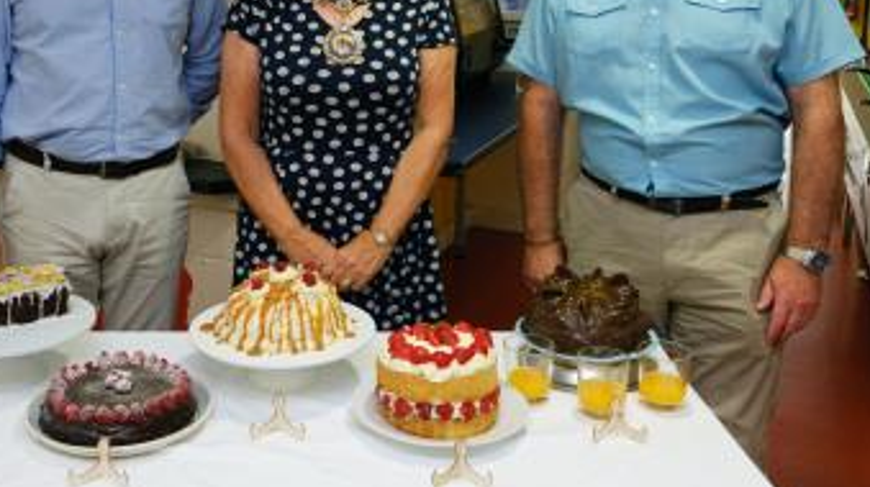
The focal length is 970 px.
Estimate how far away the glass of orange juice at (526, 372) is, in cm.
169.5
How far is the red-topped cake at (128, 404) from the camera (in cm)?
149.8
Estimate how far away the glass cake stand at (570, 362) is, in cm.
168.0
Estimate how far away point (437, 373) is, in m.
1.472
